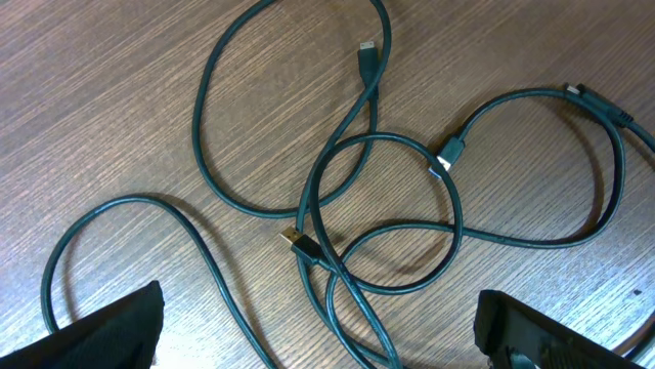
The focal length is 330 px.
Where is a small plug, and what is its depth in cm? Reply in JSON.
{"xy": [619, 117], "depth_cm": 24.3}
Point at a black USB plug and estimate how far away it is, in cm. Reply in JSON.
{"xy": [366, 54], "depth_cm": 25.2}
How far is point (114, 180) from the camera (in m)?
0.249
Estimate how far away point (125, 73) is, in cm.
26.1
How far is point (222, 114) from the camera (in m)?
0.255
